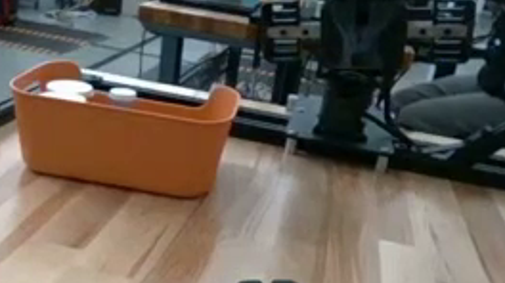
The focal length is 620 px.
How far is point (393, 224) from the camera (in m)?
0.572
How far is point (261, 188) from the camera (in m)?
0.612
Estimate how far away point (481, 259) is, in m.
0.533
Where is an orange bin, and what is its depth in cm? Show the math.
Position in the image: (146, 144)
Edge pixels: (17, 112), (223, 145)
Span in pixels = √((223 − 17)² + (145 − 112)²) = 209 px
Physical span ≈ 18.0 cm
Depth = focal length × physical span / span in pixels = 620 × 18.0 / 209 = 53.4 cm
